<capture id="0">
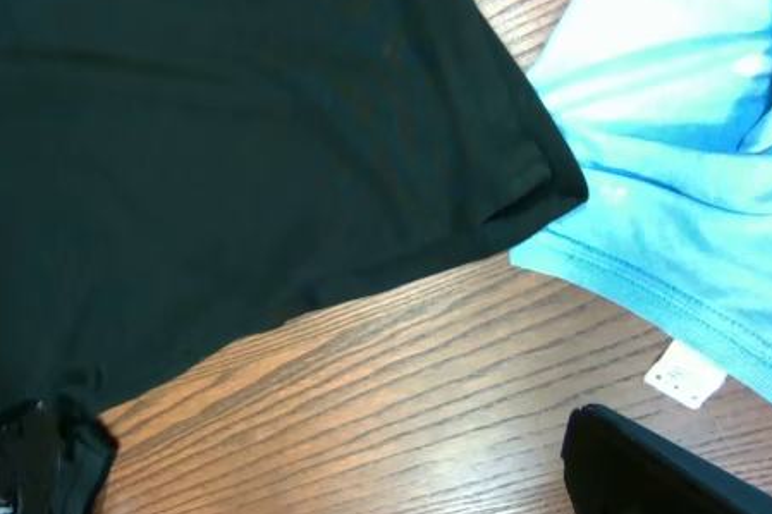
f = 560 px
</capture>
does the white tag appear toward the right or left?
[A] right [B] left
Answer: [A]
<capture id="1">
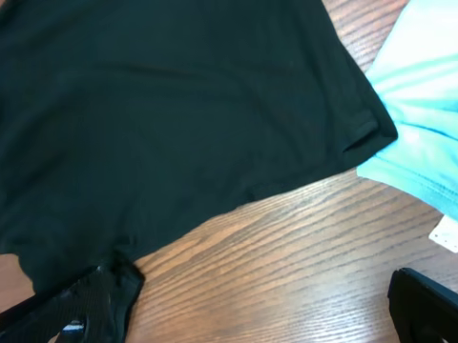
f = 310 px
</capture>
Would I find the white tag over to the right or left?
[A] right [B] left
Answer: [A]
